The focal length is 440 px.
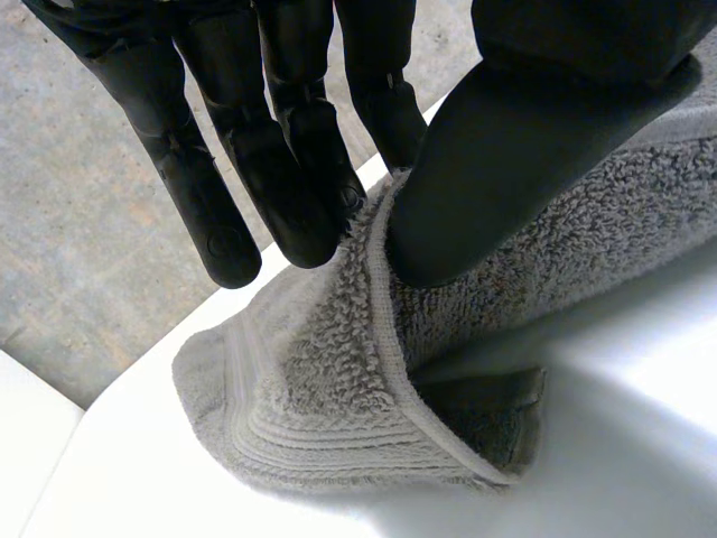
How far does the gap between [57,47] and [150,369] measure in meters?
0.423

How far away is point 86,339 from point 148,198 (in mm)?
220

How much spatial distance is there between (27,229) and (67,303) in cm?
11.0

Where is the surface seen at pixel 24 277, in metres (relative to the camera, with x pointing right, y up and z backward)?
(-0.449, -0.006, -0.583)

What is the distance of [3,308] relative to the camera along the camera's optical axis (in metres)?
0.584

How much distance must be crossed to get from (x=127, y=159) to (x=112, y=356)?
285 mm

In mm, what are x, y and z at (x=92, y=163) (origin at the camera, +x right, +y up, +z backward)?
(-356, 146, -581)

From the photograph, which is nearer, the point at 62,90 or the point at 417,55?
the point at 62,90

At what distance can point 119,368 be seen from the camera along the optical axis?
0.645 meters

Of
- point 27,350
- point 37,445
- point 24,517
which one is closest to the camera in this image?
point 24,517

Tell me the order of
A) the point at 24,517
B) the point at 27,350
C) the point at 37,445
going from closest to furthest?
1. the point at 24,517
2. the point at 37,445
3. the point at 27,350

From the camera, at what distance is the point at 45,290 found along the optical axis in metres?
0.595

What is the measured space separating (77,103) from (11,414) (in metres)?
0.390

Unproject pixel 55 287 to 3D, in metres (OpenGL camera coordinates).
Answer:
(-0.417, -0.020, -0.598)

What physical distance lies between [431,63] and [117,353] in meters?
0.658

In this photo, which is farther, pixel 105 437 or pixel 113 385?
pixel 113 385

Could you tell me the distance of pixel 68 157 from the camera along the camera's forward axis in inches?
22.50

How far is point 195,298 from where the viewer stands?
2.163ft

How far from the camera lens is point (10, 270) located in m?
0.577

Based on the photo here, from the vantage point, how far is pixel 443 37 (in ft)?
2.293

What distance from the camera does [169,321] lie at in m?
0.654

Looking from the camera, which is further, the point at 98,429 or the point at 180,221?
the point at 180,221

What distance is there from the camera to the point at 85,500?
0.390 meters
